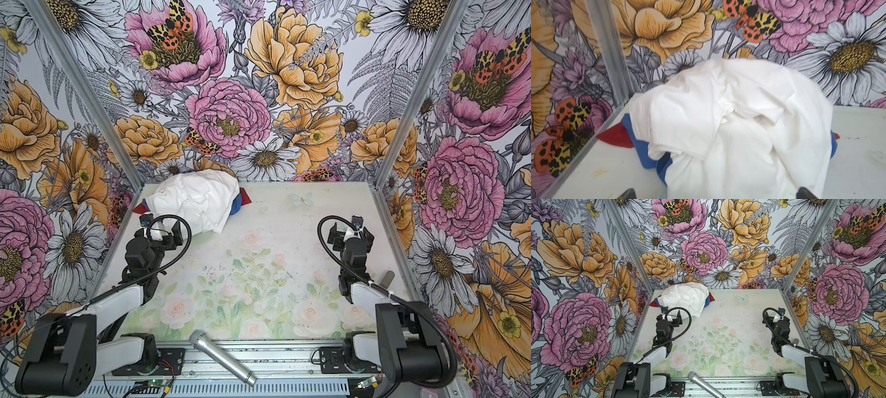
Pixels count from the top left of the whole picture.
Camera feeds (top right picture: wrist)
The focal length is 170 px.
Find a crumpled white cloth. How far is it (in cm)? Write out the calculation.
Position in the image: (730, 126)
Edge pixels: (658, 175), (827, 100)
Span in the image = sqrt((827 - 658)^2 + (175 - 100)^2) = 185 px
Physical span ≈ 29.8 cm
Distance from the camera = focal length * physical span / span in the image = 170 * 29.8 / 185 = 27.4 cm
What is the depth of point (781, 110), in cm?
25.7
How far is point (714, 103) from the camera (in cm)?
25.8
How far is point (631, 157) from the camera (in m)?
0.327
